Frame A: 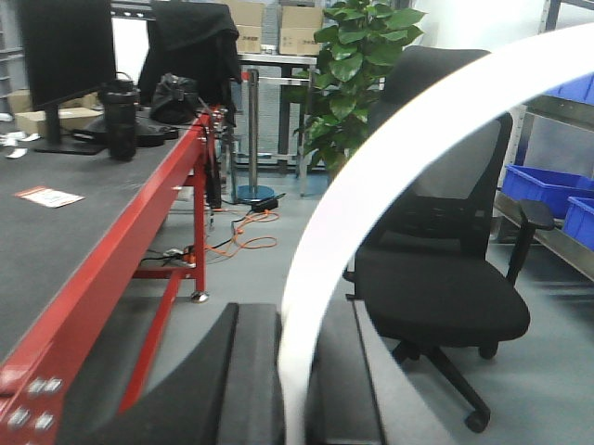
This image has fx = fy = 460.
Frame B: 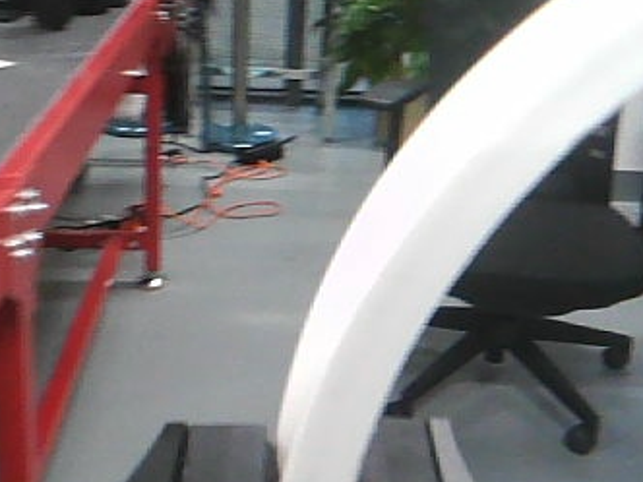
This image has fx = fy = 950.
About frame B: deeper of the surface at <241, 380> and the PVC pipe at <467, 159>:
surface at <241, 380>
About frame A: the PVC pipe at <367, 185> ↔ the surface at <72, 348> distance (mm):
663
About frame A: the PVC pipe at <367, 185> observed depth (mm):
82
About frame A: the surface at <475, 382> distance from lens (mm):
1822
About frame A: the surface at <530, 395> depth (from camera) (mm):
1780
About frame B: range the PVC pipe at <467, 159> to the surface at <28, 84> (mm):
1415
